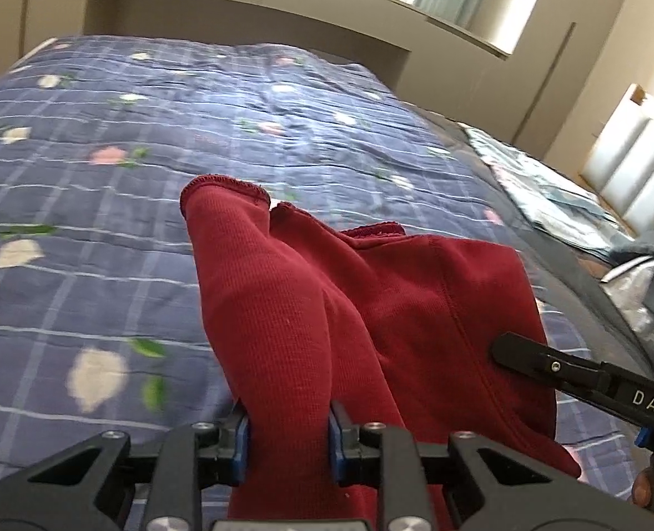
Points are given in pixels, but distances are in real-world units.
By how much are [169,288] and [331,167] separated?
0.344m

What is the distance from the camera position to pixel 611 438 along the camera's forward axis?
0.371m

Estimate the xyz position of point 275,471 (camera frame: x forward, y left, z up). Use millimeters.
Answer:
(118, 16, -65)

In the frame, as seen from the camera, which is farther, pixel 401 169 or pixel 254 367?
pixel 401 169

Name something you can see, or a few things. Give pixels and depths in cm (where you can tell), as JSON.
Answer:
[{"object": "blue checked floral bedspread", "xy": [35, 213], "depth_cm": 34.0}, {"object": "dark red garment", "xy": [341, 313]}]

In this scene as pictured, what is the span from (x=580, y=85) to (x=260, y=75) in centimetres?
184.8

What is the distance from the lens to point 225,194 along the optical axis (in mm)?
194

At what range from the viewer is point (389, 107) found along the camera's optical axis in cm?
95.8

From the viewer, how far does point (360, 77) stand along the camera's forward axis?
110.5cm

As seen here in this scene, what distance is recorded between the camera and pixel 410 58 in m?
1.633

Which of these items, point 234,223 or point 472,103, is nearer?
point 234,223

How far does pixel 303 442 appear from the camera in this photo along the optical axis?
120 mm

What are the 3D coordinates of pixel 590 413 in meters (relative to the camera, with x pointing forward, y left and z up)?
(0.389, -0.315, -0.162)

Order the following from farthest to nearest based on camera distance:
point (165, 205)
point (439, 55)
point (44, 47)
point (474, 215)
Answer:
point (439, 55)
point (44, 47)
point (474, 215)
point (165, 205)

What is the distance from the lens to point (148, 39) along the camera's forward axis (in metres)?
0.956

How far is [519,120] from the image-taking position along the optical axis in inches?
74.94

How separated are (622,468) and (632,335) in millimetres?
449

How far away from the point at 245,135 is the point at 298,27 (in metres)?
1.236
